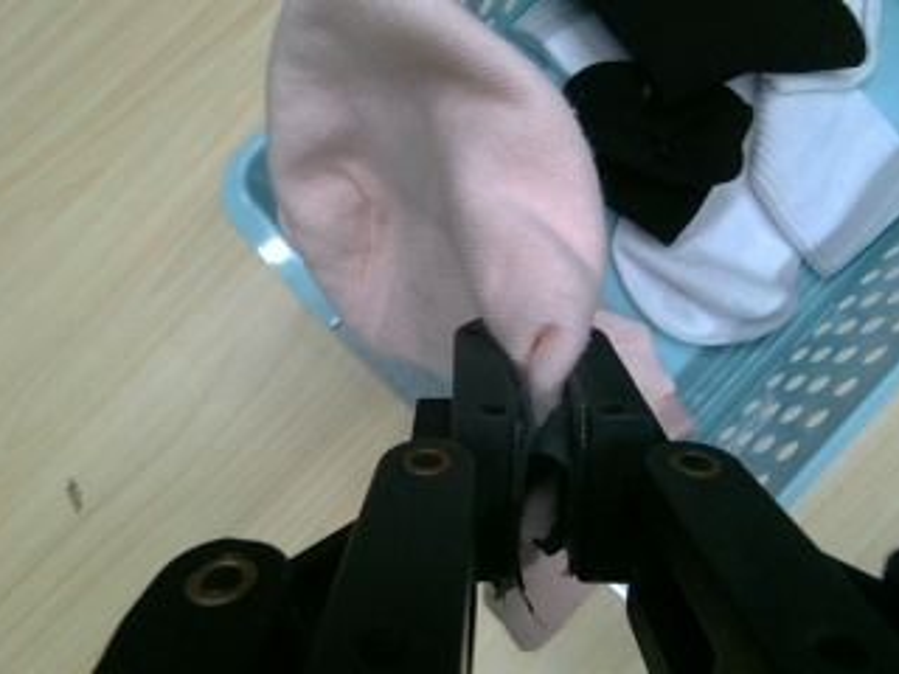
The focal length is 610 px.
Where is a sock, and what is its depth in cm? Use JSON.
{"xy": [838, 178], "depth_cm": 27.1}
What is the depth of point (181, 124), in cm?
29.1
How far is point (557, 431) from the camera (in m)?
0.091
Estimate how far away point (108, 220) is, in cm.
28.9
